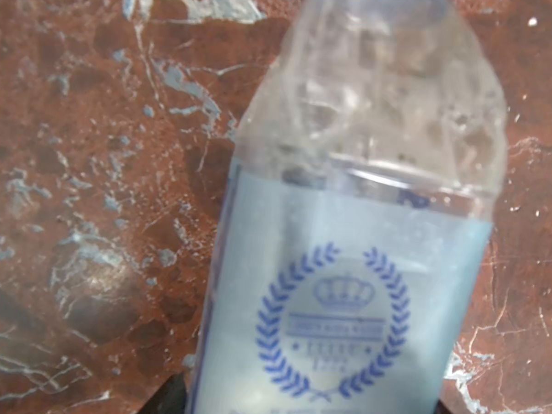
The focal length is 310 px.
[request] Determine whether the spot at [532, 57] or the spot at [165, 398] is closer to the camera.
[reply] the spot at [165, 398]
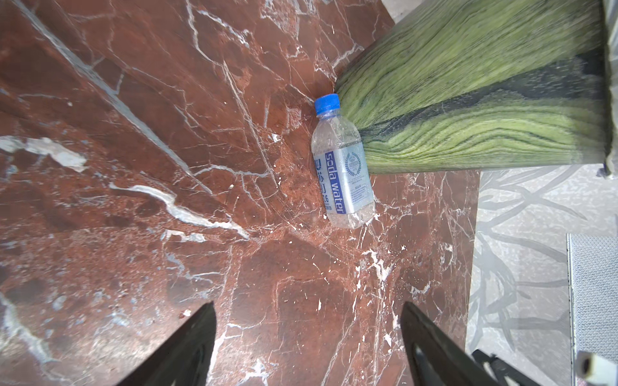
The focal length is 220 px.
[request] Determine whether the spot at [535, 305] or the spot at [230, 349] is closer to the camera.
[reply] the spot at [230, 349]
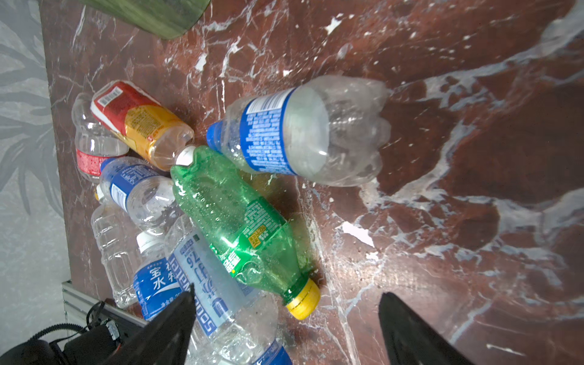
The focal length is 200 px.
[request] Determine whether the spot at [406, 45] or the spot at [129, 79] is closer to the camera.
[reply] the spot at [406, 45]
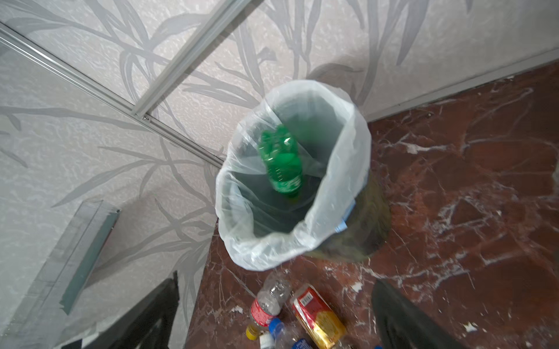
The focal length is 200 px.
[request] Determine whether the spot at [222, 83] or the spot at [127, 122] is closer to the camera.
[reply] the spot at [222, 83]
